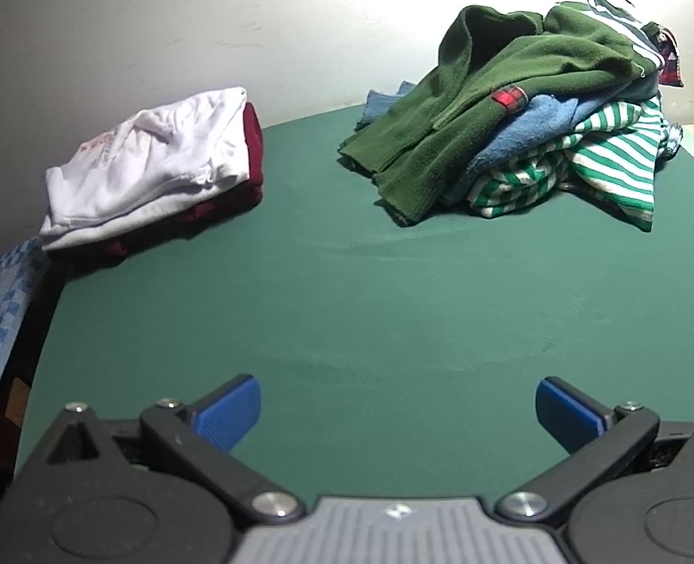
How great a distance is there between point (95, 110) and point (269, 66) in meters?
0.27

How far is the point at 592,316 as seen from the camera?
0.891ft

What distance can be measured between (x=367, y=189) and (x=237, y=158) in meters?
0.14

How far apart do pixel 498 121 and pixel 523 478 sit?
27.3 cm

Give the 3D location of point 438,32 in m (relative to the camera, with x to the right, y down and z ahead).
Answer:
(0.118, -0.348, 0.508)

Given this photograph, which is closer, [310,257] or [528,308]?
[528,308]

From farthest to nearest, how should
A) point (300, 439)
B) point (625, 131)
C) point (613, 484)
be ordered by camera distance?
point (625, 131)
point (300, 439)
point (613, 484)

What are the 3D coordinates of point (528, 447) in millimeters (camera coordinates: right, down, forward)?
(105, 100, 222)

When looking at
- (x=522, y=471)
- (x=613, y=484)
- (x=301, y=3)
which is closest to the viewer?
(x=613, y=484)

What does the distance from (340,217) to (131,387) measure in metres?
0.25

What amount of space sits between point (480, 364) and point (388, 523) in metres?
0.23

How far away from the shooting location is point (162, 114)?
0.44 m

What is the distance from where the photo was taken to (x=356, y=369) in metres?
0.29

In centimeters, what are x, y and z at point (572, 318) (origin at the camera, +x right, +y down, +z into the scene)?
(16.2, 2.7, 27.5)

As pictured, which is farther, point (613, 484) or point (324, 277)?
point (324, 277)

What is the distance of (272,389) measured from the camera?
0.29 m

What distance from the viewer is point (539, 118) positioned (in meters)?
0.31

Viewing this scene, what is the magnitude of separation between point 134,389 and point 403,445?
0.22 meters

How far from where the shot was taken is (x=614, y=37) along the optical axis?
0.30m

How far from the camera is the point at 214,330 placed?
336mm

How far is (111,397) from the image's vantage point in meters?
0.31

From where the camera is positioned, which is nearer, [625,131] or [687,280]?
[687,280]

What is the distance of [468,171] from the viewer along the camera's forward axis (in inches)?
13.61
